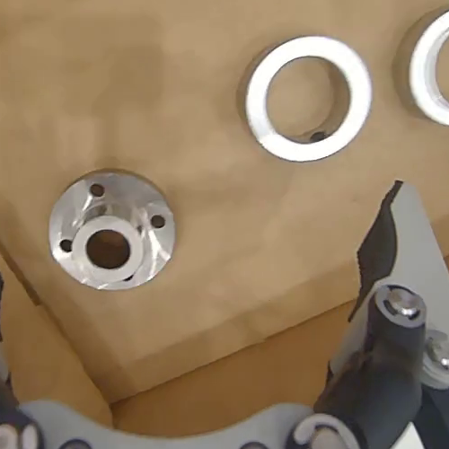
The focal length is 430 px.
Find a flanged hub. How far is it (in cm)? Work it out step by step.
Position in the image: (110, 242)
Endpoints: (49, 230), (174, 230)
Size in the image = 174 - 49 = 125 px
Real size ≈ 5.5 cm
Distance = focal length × real size / size in the image = 430 × 5.5 / 125 = 18.9 cm
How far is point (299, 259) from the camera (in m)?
0.20
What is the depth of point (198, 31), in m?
0.18
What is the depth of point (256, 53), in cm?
17.9
